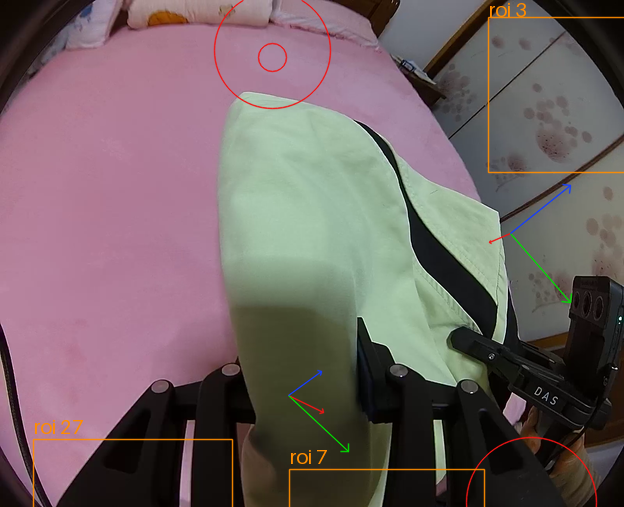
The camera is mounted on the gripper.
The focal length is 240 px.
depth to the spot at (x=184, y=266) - 24.5 centimetres
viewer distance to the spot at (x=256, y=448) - 7.3 centimetres
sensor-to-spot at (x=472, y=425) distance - 4.6 centimetres
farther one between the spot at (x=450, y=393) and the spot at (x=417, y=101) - the spot at (x=417, y=101)
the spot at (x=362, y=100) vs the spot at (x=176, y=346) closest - the spot at (x=176, y=346)
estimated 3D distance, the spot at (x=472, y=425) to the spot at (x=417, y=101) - 106.2 centimetres
